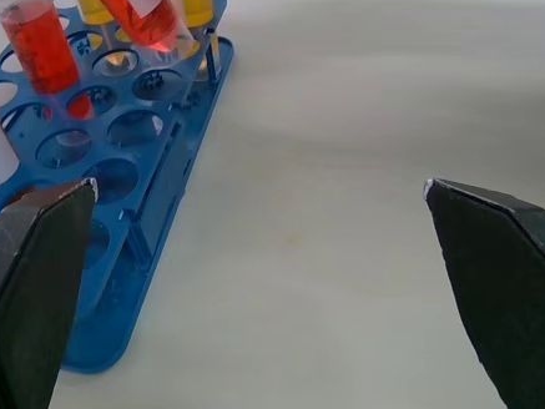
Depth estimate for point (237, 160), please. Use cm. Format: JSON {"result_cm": 28.6}
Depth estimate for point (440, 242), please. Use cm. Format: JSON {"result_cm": 10.4}
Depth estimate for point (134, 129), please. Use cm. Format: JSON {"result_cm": 24.3}
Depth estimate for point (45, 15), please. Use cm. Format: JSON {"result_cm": 22.6}
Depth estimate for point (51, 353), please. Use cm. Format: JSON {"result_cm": 7.4}
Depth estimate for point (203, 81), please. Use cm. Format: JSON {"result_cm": 30.2}
